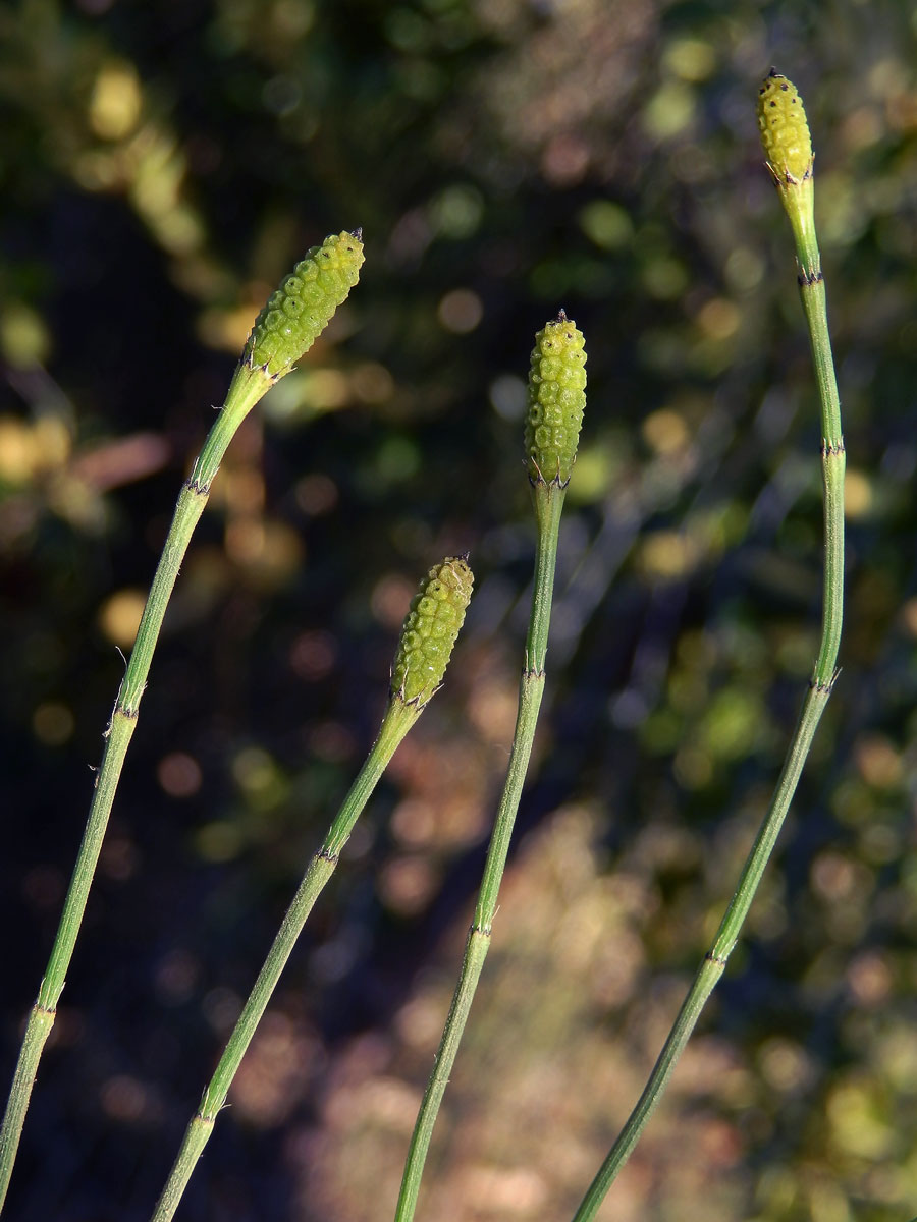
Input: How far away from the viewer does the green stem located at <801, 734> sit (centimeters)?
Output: I'd say 20.3cm.
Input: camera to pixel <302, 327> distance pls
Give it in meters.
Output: It's about 0.194m away.
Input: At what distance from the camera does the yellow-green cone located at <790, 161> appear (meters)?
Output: Maybe 0.209m.
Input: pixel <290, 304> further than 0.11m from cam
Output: yes
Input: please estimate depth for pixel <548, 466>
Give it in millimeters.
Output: About 199mm.
